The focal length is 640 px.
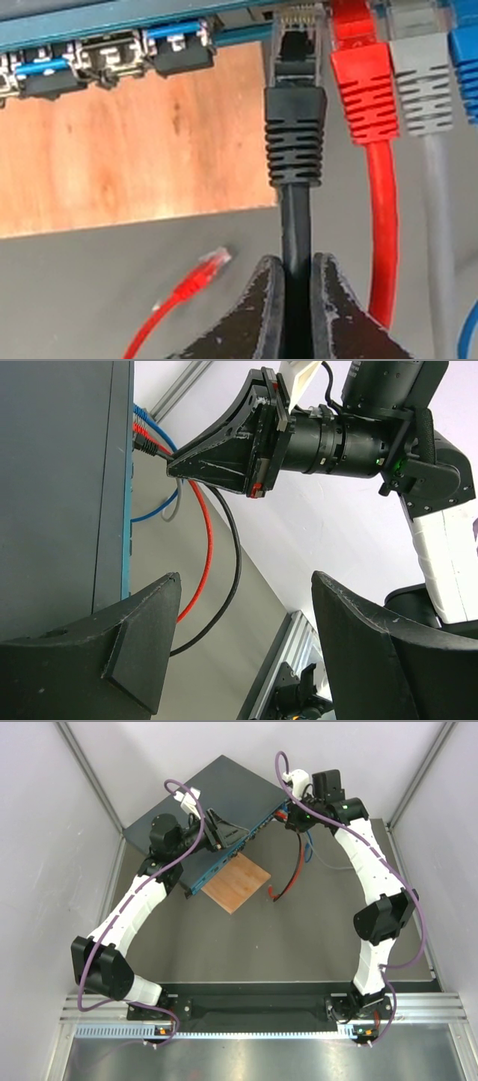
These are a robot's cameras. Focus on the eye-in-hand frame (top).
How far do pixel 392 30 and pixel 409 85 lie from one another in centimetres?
1.4

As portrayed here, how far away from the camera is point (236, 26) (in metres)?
0.166

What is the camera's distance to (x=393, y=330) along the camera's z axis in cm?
41.3

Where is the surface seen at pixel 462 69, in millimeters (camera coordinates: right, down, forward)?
(51, -25, 143)

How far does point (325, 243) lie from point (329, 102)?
0.094 meters

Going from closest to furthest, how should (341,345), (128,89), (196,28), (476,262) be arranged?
(341,345) < (196,28) < (476,262) < (128,89)

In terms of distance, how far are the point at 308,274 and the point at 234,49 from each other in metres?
0.312

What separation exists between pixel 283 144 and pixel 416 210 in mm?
300

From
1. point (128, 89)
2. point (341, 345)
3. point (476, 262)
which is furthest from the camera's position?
point (128, 89)

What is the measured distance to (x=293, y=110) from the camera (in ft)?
0.447

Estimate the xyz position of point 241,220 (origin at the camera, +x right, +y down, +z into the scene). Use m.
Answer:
(0.003, 0.027, 0.428)

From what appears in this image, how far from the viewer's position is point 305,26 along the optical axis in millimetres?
144

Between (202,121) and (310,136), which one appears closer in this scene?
(310,136)

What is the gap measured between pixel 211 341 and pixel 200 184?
32.9 cm

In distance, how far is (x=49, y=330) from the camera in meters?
0.441

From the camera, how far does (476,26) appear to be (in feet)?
0.465

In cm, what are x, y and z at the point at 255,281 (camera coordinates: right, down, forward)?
(0.4, 2.0, 12.7)

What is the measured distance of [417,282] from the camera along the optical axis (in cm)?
41.2

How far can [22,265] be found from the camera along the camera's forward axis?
1.461 ft

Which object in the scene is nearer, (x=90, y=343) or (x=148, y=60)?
(x=148, y=60)

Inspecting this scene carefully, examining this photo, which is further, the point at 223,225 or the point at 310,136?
the point at 223,225

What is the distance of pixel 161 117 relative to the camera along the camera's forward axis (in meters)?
0.431
